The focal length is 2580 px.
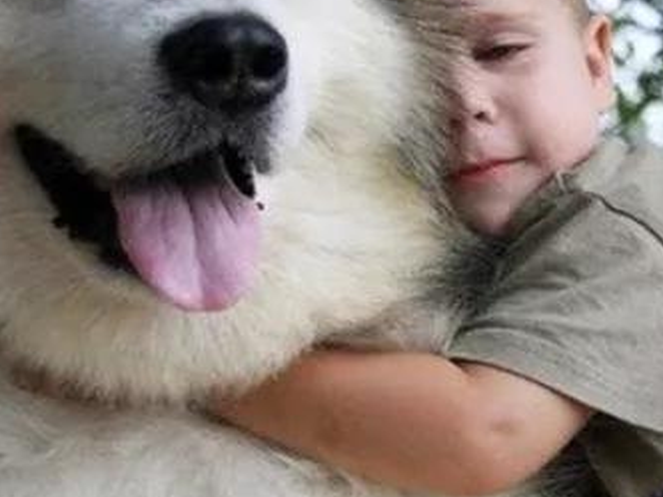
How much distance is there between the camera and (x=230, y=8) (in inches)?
108

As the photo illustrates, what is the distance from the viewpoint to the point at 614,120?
255 inches

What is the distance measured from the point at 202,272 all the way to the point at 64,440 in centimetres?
30

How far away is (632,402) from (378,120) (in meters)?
0.45

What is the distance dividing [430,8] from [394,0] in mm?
69

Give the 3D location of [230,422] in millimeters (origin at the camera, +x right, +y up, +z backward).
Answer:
(-118, -205, -3082)

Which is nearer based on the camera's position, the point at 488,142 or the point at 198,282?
the point at 198,282

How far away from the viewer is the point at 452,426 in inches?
116

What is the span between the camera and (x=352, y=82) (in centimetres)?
302

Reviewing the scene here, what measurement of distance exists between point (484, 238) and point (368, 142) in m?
0.33

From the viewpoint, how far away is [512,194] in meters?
3.39

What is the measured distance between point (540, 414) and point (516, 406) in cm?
3

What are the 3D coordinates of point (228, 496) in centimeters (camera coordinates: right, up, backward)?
(-12, -28, -301)

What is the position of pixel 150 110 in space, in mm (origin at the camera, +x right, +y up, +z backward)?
(-190, 146, -2755)

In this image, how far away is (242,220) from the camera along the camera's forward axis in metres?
2.93

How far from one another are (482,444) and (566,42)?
697 millimetres

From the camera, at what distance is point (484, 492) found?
300cm

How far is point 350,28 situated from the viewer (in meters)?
3.02

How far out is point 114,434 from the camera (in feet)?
9.95

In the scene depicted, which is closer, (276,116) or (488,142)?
(276,116)
